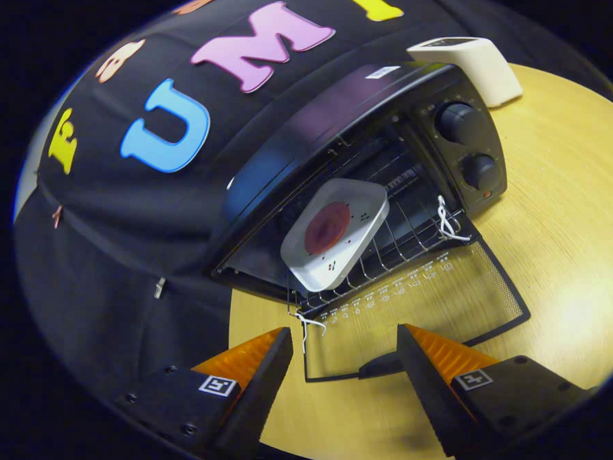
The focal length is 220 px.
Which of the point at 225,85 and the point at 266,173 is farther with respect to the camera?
the point at 225,85

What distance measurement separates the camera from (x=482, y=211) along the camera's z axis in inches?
8.59

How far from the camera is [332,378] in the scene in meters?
0.26

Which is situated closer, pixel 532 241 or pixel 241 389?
pixel 241 389

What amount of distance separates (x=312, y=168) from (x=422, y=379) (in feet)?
0.55

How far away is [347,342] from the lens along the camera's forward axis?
27.9cm

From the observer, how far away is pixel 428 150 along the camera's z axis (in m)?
0.15

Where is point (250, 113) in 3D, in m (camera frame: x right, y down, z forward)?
(-0.196, -0.423, 0.620)

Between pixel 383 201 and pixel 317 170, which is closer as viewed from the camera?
pixel 317 170

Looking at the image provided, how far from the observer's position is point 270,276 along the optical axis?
303mm

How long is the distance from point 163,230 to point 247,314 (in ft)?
1.96

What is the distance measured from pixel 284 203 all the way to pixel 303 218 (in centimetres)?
14.6

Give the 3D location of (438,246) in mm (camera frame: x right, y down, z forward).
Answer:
(136, 19, 205)

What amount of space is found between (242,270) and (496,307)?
0.29 metres

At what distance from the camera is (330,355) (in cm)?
28.7

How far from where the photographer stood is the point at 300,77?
54.1 cm

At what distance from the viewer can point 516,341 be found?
116mm

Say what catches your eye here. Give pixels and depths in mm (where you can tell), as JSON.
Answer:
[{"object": "white square plate", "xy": [318, 256], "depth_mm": 271}, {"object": "black toaster oven", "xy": [346, 112], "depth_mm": 154}, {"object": "round wooden table", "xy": [586, 222]}, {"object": "pulled-out wire rack", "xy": [407, 243]}]
